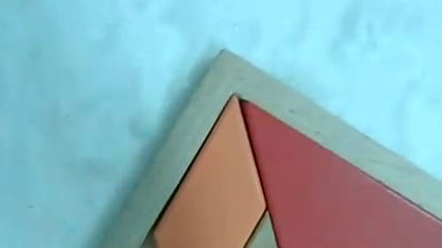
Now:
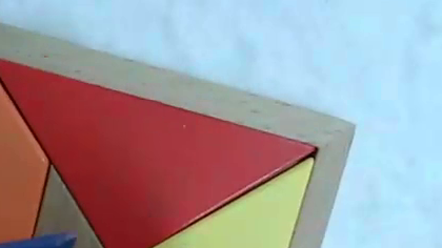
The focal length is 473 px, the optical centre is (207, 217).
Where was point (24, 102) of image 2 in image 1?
[261, 148]
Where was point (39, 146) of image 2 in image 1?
[261, 191]
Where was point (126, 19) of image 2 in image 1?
[366, 96]
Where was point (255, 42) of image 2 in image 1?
out of view
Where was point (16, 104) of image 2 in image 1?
[252, 147]
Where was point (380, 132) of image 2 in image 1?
out of view
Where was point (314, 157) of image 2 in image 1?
out of view
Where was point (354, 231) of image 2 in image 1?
out of view
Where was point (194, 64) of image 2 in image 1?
[413, 153]
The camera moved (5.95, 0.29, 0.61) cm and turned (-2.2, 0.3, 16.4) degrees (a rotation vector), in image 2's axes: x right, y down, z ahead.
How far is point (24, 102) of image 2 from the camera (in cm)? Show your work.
Same point in image 1: (261, 148)
Lens distortion: small
With the camera's turn undone = (261, 148) rotated by (2.2, -0.3, -16.4) degrees = (234, 117)
Parallax in x = 234 - 24 = 210 px
Pixels from centre = 234 - 207 = 27 px
Depth = (focal length × move right - pixels from centre × move ahead) / parallax = (473 × 5.95 - 27 × 0.61) / 210 = (2814.35 - 16.47) / 210 = 2797.88 / 210 = 13.3 cm
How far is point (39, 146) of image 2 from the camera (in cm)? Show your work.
Same point in image 1: (261, 191)
Lens distortion: small
With the camera's turn undone = (261, 191) rotated by (2.2, -0.3, -16.4) degrees = (247, 159)
Parallax in x = 247 - 39 = 208 px
Pixels from centre = 247 - 207 = 40 px
Depth = (focal length × move right - pixels from centre × move ahead) / parallax = (473 × 5.95 - 40 × 0.61) / 208 = (2814.35 - 24.4) / 208 = 2789.95 / 208 = 13.4 cm
